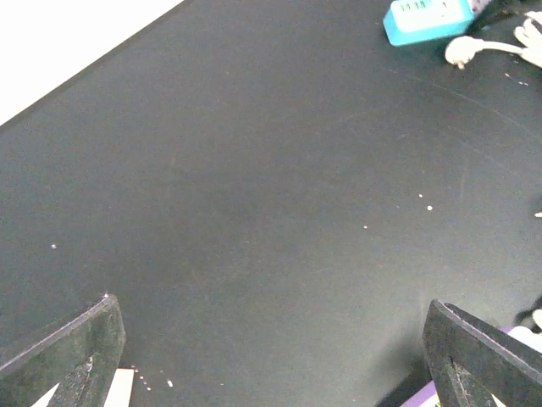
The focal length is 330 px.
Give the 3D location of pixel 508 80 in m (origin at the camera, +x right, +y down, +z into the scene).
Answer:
(0.325, -0.171, 0.451)

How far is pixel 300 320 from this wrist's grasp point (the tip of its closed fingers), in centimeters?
25.7

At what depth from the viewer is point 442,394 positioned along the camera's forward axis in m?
0.08

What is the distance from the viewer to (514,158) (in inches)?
15.94

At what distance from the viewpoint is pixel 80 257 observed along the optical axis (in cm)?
37.0

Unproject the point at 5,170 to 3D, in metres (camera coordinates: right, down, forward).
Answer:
(-0.338, -0.045, 0.417)

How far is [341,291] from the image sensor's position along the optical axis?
348 mm

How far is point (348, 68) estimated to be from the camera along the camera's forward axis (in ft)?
1.54

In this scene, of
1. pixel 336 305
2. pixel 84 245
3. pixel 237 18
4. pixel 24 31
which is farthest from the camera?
pixel 237 18

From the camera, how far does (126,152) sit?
423 millimetres

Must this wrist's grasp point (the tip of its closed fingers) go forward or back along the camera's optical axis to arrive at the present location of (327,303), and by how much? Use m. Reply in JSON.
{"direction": "forward", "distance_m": 0.248}

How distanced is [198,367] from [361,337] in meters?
0.16

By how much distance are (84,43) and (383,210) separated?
47.5 centimetres

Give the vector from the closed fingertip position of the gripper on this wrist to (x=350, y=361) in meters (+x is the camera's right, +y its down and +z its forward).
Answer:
(0.075, 0.118, 0.225)

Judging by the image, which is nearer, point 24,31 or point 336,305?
point 336,305

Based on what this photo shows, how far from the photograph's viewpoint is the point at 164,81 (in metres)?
0.47

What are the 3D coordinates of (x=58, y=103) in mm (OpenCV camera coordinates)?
(-297, -144, 459)

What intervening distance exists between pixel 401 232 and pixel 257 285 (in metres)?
0.17

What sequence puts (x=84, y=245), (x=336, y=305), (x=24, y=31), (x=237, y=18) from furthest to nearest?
(x=237, y=18), (x=24, y=31), (x=84, y=245), (x=336, y=305)

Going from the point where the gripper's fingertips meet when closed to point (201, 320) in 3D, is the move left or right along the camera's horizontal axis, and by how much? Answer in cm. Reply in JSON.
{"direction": "left", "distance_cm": 7.2}

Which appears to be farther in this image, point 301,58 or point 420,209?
point 301,58

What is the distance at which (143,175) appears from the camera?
40.8 cm

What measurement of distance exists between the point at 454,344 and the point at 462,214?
34.7 centimetres

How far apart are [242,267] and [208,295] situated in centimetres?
4.6

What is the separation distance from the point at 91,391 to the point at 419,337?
323mm

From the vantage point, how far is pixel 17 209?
39.5 centimetres

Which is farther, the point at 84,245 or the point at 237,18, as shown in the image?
the point at 237,18
